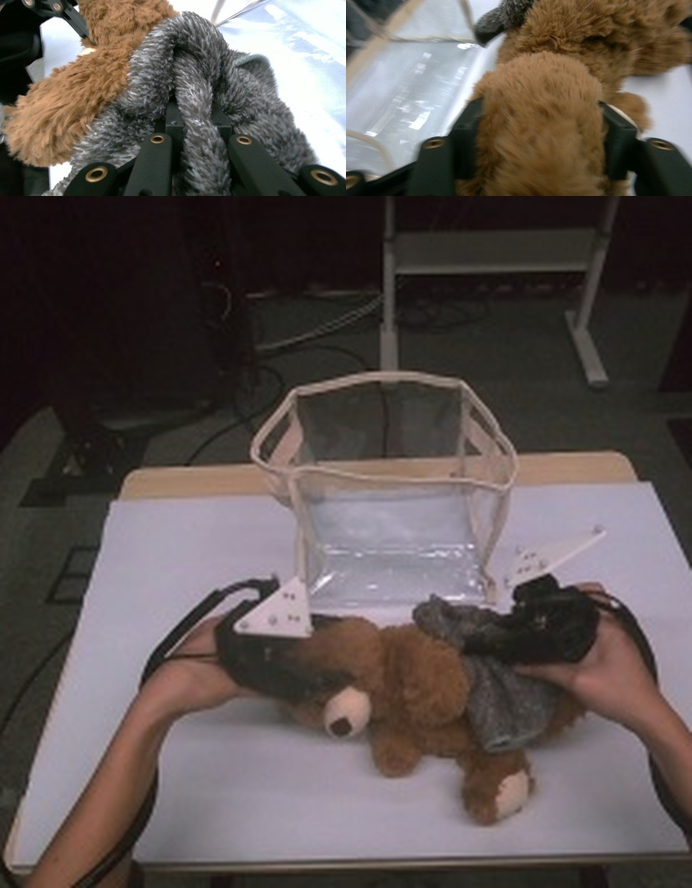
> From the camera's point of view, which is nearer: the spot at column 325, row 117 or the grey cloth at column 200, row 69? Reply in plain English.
The grey cloth at column 200, row 69, it seems.
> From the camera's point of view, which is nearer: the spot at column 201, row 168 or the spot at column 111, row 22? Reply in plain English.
The spot at column 201, row 168, it seems.
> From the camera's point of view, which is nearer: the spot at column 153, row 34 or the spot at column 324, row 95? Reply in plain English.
The spot at column 153, row 34, it seems.
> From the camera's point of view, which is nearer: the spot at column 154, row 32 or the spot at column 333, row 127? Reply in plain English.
The spot at column 154, row 32, it seems.
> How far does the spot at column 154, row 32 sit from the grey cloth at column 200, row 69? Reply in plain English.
Straight line: 29 mm.
